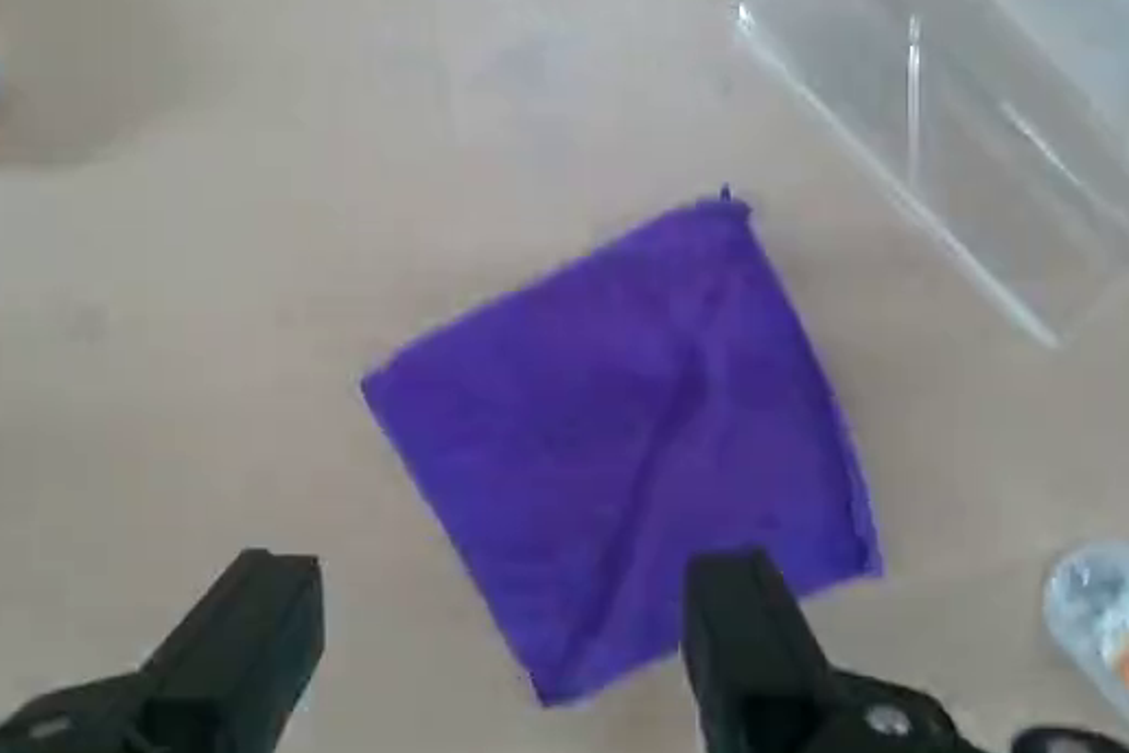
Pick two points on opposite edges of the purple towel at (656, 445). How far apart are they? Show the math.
Actual size ≈ 28.0 cm
Opposite edges: (451, 538), (822, 370)
Size in the image = sqrt((822 - 451)^2 + (538 - 370)^2) = 407 px
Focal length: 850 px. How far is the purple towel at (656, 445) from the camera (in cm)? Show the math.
Depth = focal length * actual size / size in the image = 850 * 28.0 / 407 = 58.5 cm
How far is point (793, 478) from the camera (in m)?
0.57
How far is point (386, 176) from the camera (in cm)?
54.8
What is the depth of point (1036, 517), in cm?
57.1
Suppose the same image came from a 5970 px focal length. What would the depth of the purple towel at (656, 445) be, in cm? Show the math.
Depth = focal length * actual size / size in the image = 5970 * 28.0 / 407 = 410.7 cm
